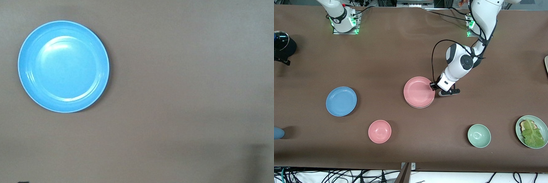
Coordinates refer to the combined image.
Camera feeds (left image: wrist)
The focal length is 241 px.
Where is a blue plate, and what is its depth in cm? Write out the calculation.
Location: (63, 66)
Opposite edges: (30, 33), (96, 100)
Apparent size = sqrt((96 - 30)^2 + (100 - 33)^2) = 94 px
True size ≈ 20.4 cm
Distance = focal length * true size / apparent size = 241 * 20.4 / 94 = 52.3 cm
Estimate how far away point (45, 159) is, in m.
0.59
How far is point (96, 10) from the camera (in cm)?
52.4
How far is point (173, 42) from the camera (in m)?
0.53
